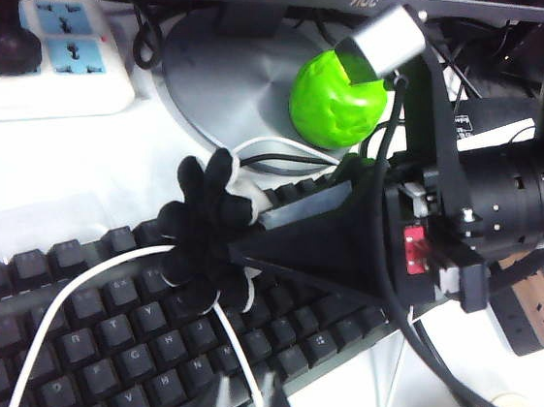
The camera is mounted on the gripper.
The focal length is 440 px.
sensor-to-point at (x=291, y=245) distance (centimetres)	20.3
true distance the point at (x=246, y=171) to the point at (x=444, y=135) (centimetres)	20.6
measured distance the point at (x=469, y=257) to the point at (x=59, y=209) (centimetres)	25.3
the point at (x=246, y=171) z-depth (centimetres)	36.4
